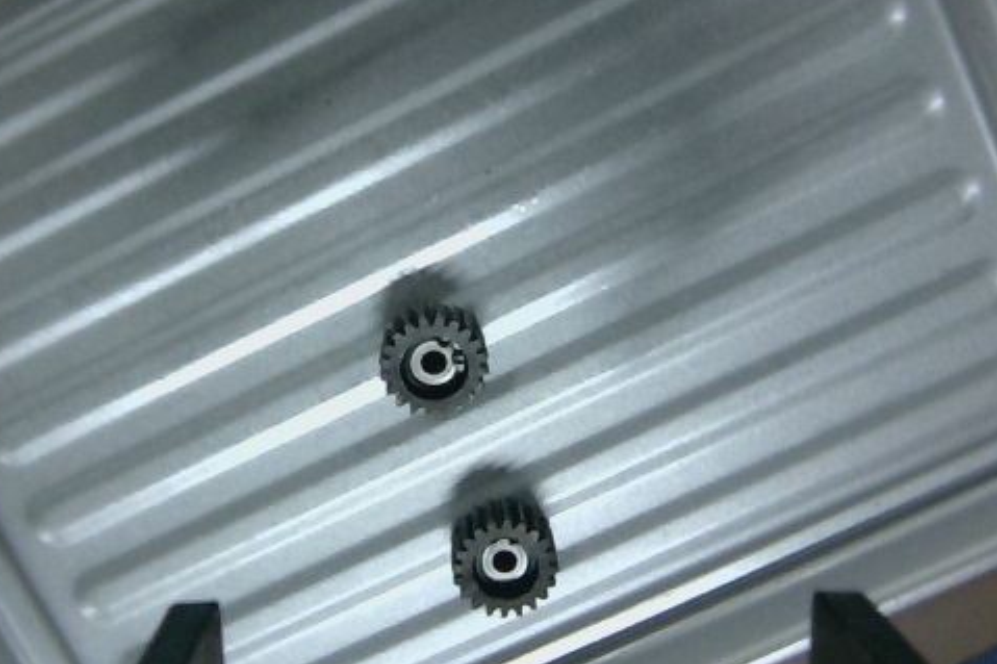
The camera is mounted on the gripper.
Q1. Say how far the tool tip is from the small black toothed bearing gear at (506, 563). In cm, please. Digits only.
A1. 4

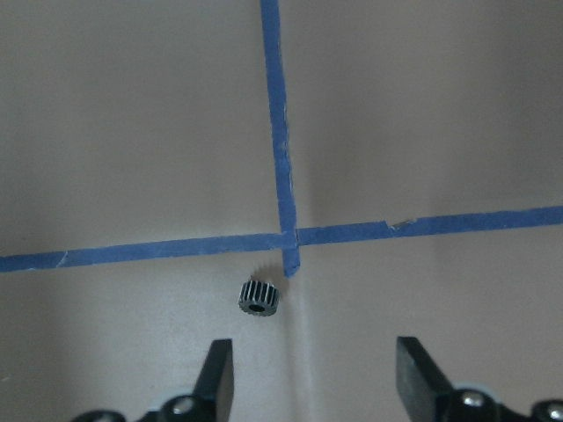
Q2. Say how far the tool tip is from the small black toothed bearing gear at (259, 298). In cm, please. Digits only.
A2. 7

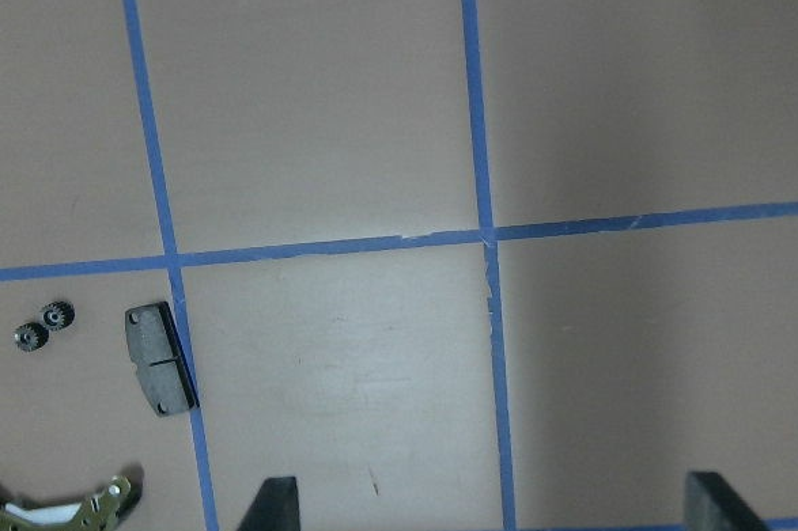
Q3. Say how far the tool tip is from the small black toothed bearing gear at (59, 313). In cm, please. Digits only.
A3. 44

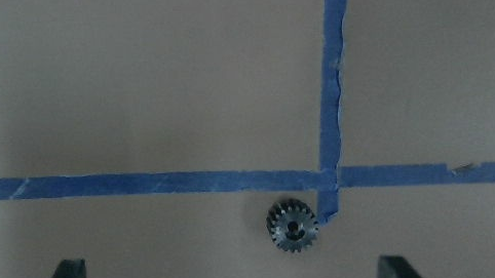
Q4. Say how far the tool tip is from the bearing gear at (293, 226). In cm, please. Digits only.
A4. 7

